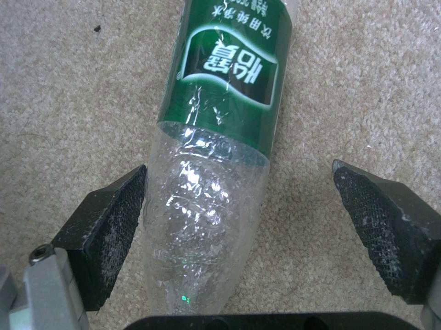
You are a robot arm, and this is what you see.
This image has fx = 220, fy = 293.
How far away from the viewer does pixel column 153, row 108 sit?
0.157 meters
